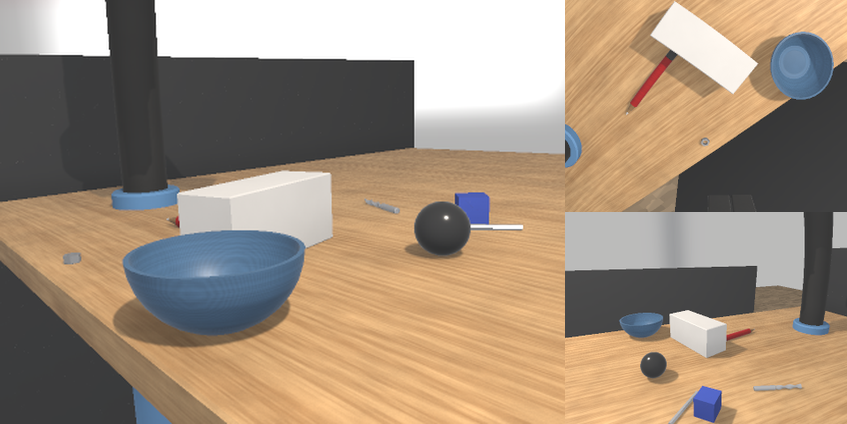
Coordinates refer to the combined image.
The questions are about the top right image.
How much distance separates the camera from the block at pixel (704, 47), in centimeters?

Roughly 30.3 cm.

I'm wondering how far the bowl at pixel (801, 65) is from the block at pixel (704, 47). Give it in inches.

6.8 in or so.

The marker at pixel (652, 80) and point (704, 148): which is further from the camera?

Point (704, 148) lies farther out.

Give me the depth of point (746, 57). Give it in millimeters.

Maybe 308 mm.

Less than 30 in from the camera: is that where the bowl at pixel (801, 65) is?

Yep.

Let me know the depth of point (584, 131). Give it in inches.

Estimated at 15.8 in.

